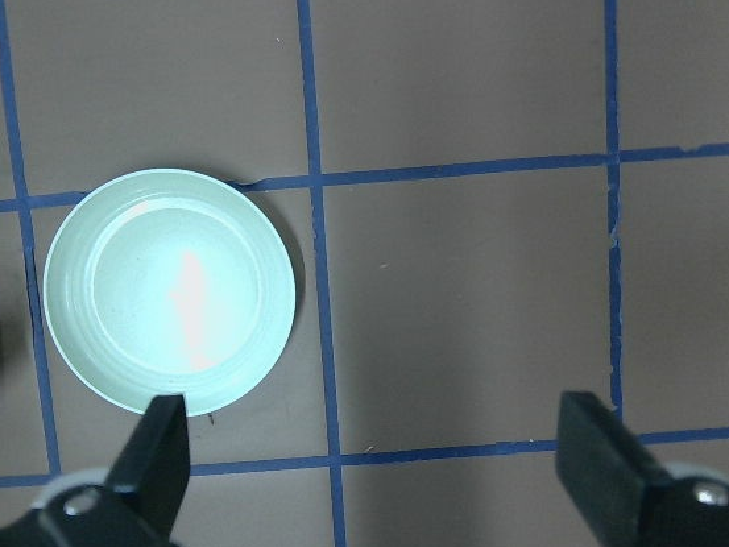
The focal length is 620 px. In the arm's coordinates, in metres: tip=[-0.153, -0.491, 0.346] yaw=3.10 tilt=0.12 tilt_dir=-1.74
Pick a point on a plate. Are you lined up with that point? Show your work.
Plate: pixel (172, 286)
Going straight down, the gripper lands at: (345, 268)
Gap right in the image ≈ -0.141 m
Gap up in the image ≈ -0.012 m
Image right, in the arm's axes = (cos(yaw), sin(yaw)) = (cos(3.10), sin(3.10)) = (-0.999, 0.042)
Image up, in the arm's axes = (-sin(yaw), cos(yaw)) = (-0.042, -0.999)
Move = gap right × image right + gap up × image up = -0.141 × (-0.999, 0.042) + (-0.012) × (-0.042, -0.999) = (0.141, 0.006) m
Target = tip + move = (-0.153, -0.491) + (0.141, 0.006) = (-0.012, -0.485) m
Distance to move = √(0.141² + 0.006²) = 0.141 m
Lined up (within 0.02 m)? 0.141 ≥ 0.02, so no
